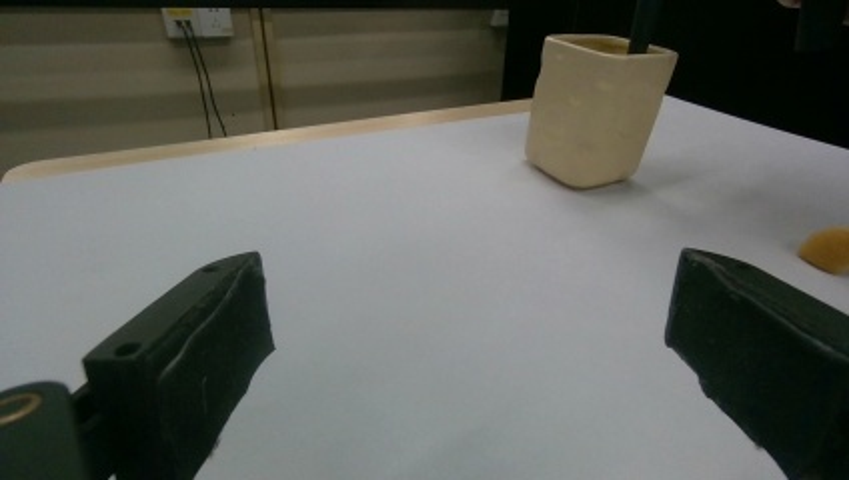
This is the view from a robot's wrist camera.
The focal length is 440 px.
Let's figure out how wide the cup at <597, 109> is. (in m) about 0.097m
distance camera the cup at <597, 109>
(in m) about 0.323m
